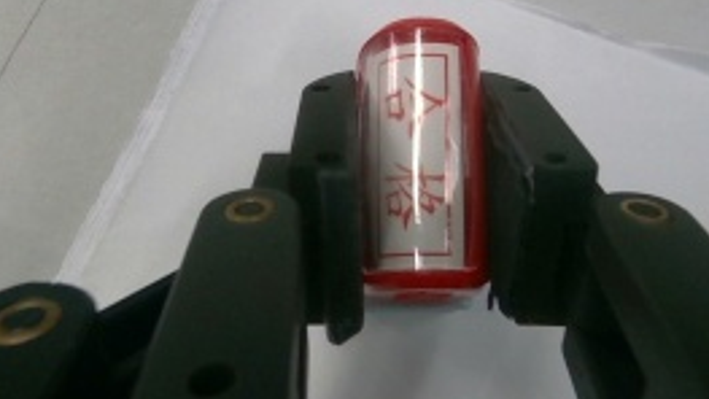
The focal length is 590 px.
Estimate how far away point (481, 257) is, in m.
0.10
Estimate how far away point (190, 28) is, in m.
0.14
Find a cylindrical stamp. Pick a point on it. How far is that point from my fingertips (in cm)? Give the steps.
Where the fingertips would meet: at (400, 155), depth ≈ 10.8 cm
Cylindrical stamp: at (419, 84), depth ≈ 10.3 cm
Ahead = object depth - fingertip depth = 10.3 - 10.8 = -0.5 cm
Right of the fingertips ≈ 0.3 cm
Down from the fingertips ≈ -1.2 cm
Straight-line distance = sqrt(ahead^2 + right^2 + down^2) = sqrt((-0.5)^2 + 0.3^2 + (-1.2)^2) = 1.3 cm
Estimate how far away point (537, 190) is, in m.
0.08
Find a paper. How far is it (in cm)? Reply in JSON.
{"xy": [443, 397], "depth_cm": 12.3}
